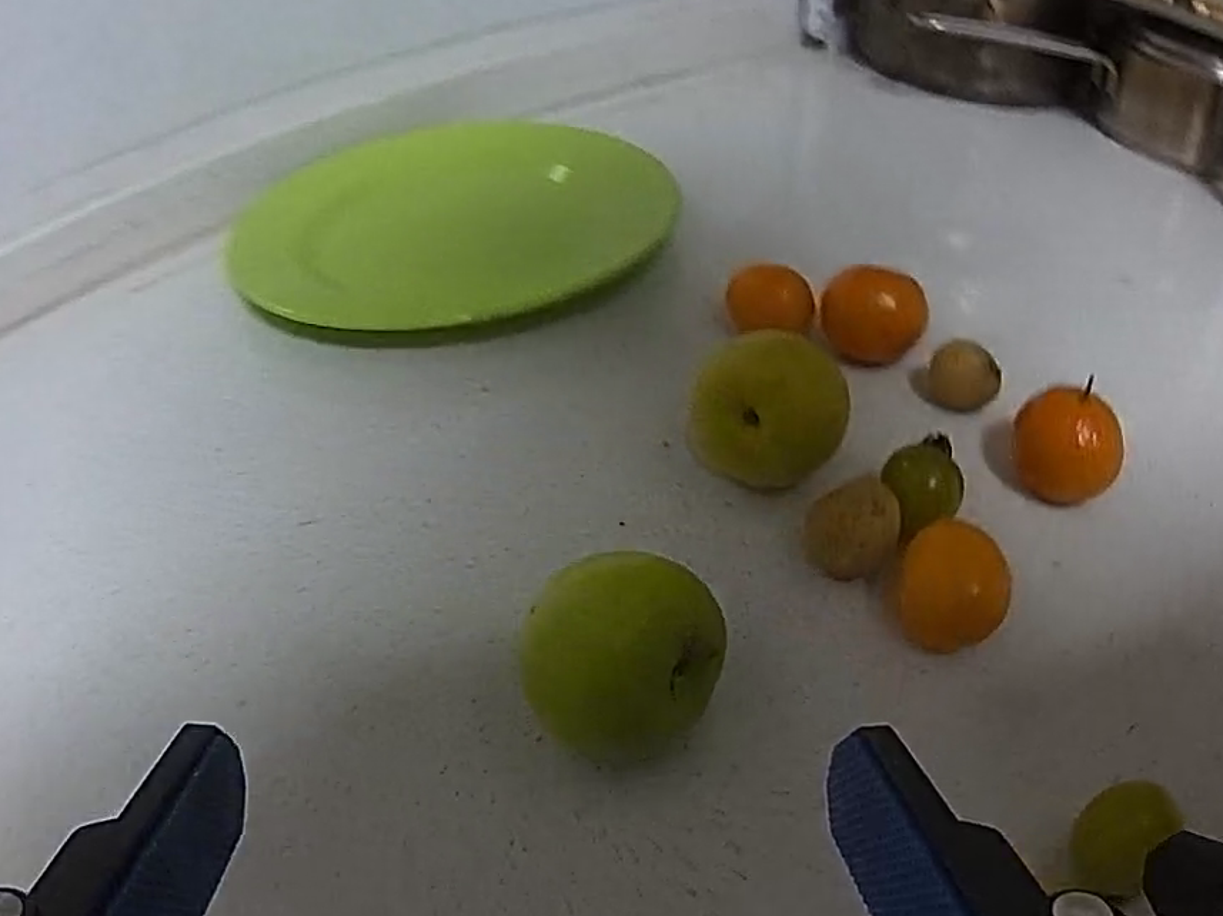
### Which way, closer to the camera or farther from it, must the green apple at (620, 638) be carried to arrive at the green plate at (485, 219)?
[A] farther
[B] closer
[A] farther

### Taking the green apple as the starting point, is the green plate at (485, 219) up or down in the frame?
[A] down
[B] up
[B] up

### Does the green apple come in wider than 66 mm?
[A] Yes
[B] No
[B] No

